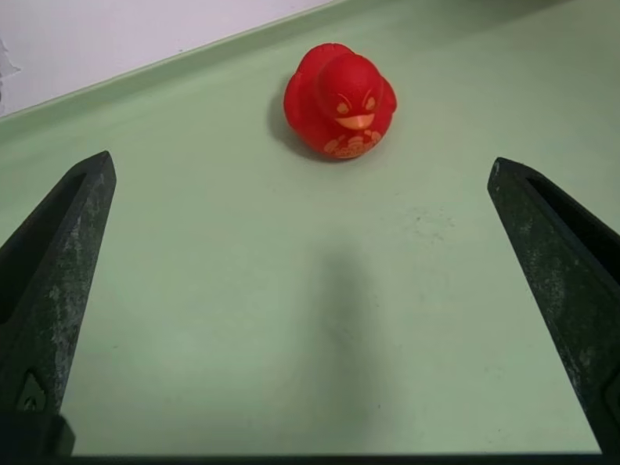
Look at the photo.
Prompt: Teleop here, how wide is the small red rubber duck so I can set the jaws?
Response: ~4.5 centimetres.

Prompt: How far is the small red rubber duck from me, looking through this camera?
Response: ~18.9 centimetres.

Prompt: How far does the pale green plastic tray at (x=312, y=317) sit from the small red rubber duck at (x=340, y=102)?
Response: ~8.0 centimetres.

